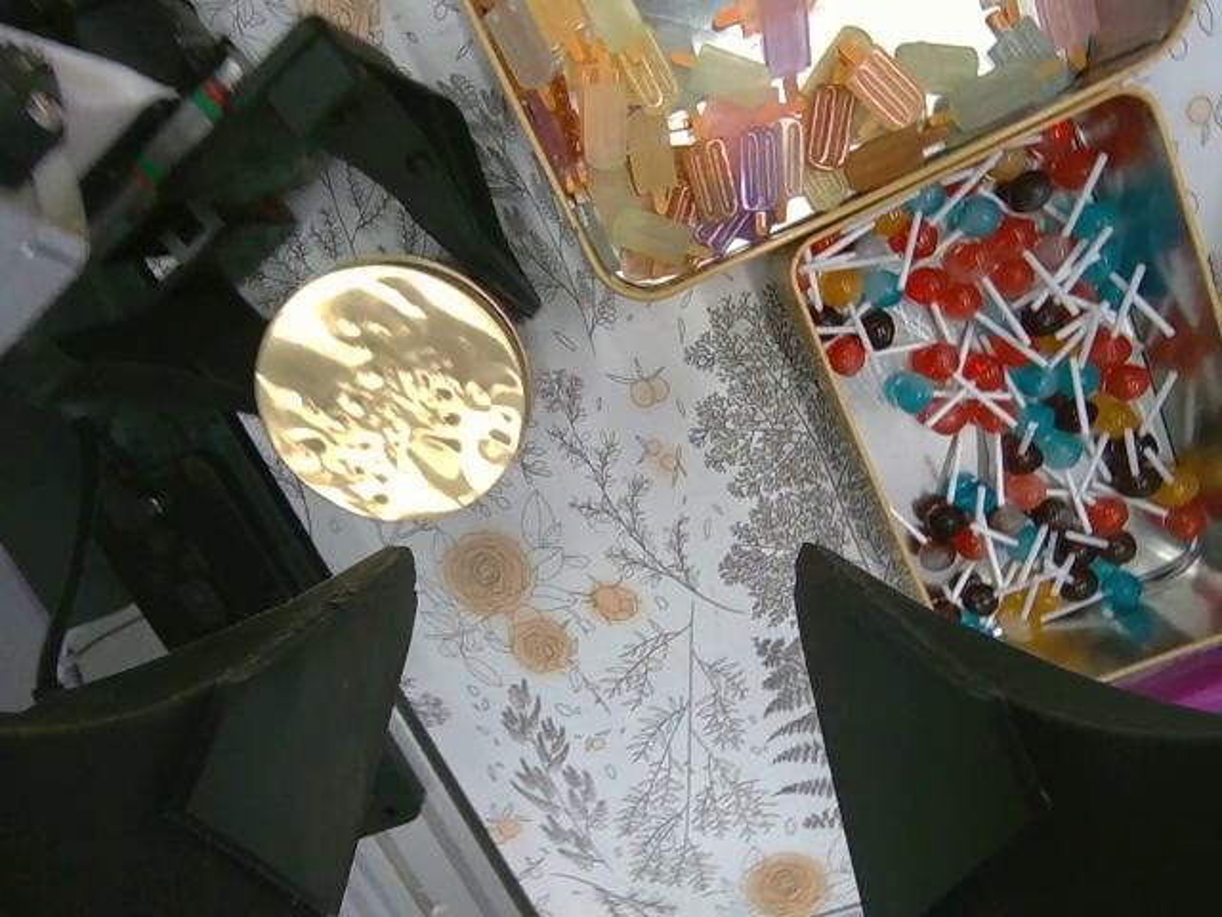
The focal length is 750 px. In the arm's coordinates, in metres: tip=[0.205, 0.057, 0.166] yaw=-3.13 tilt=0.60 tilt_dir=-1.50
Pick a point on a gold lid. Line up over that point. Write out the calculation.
Gold lid: pixel (392, 400)
Going straight down, the gripper lands at: (627, 409)
Error right in the picture ≈ -0.069 m
Error up in the picture ≈ 0.017 m
Picture right, in the arm's axes = (cos(yaw), sin(yaw)) = (cos(-3.13), sin(-3.13)) = (-1.000, -0.012)
Picture up, in the arm's axes = (-sin(yaw), cos(yaw)) = (0.012, -1.000)
Move = error right · picture right + error up · picture up = -0.069 · (-1.000, -0.012) + 0.017 · (0.012, -1.000) = (0.069, -0.016) m
New position = tip + move = (0.205, 0.057) + (0.069, -0.016) = (0.274, 0.041) m
Distance to move = √(0.069² + (-0.016)²) = 0.071 m
Lined up to begin with (within 0.02 m)? 0.071 ≥ 0.02, so no
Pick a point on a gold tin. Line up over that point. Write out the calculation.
Gold tin: pixel (1142, 29)
Going straight down, the gripper lands at: (627, 409)
Error right in the picture ≈ 0.155 m
Error up in the picture ≈ 0.124 m
Picture right, in the arm's axes = (cos(yaw), sin(yaw)) = (cos(-3.13), sin(-3.13)) = (-1.000, -0.012)
Picture up, in the arm's axes = (-sin(yaw), cos(yaw)) = (0.012, -1.000)
Move = error right · picture right + error up · picture up = 0.155 · (-1.000, -0.012) + 0.124 · (0.012, -1.000) = (-0.154, -0.126) m
New position = tip + move = (0.205, 0.057) + (-0.154, -0.126) = (0.051, -0.069) m
Distance to move = √((-0.154)² + (-0.126)²) = 0.199 m
Lined up to begin with (within 0.02 m)? 0.199 ≥ 0.02, so no
